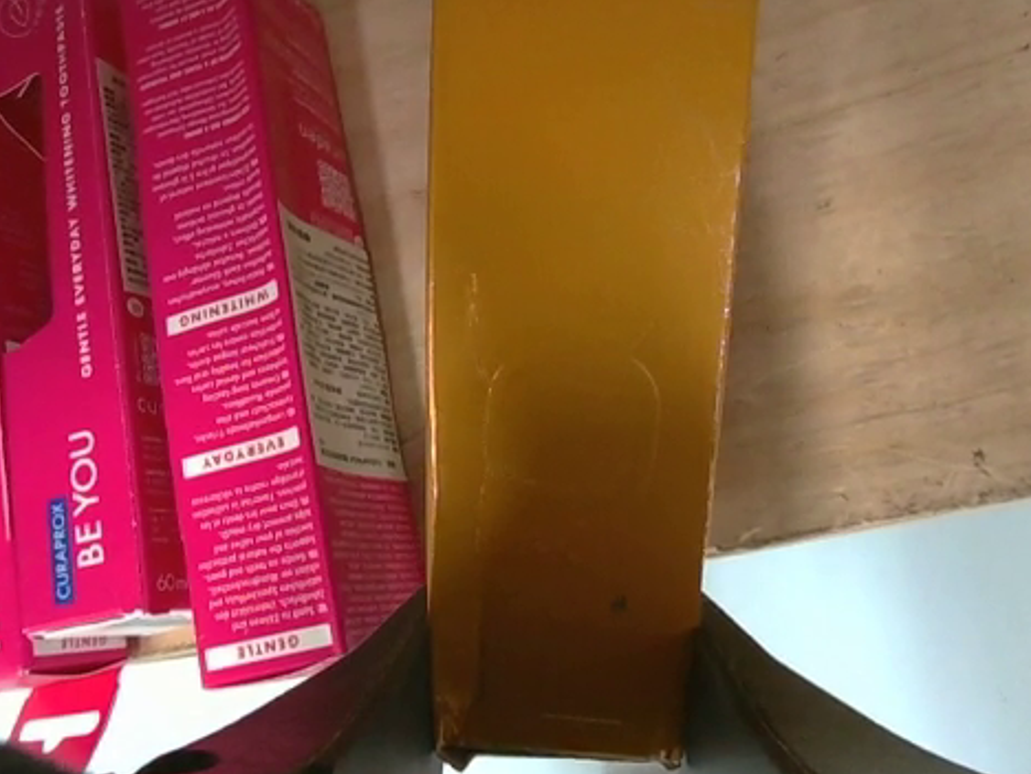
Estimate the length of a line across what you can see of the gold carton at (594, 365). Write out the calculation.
Actual size ≈ 3.7 cm
Opposite edges: (430, 362), (720, 368)
Apparent size = sqrt((720 - 430)^2 + (368 - 362)^2) = 290 px
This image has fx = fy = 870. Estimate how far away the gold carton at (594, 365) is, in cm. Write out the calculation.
Depth = focal length * actual size / apparent size = 870 * 3.7 / 290 = 11.1 cm
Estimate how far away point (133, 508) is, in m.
0.172
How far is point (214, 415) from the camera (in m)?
0.170
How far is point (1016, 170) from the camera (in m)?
0.161
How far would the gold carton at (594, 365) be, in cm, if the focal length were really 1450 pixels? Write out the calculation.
Depth = focal length * actual size / apparent size = 1450 * 3.7 / 290 = 18.5 cm
